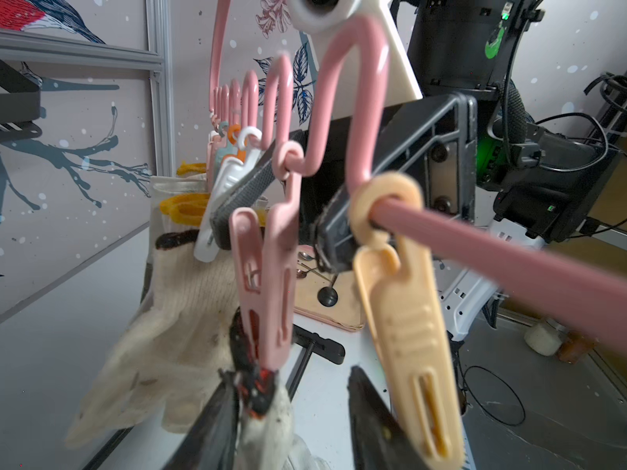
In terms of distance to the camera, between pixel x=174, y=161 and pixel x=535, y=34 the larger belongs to pixel x=174, y=161.
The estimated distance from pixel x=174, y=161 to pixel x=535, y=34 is 36.0 in.
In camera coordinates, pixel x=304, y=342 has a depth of 21.6 in.
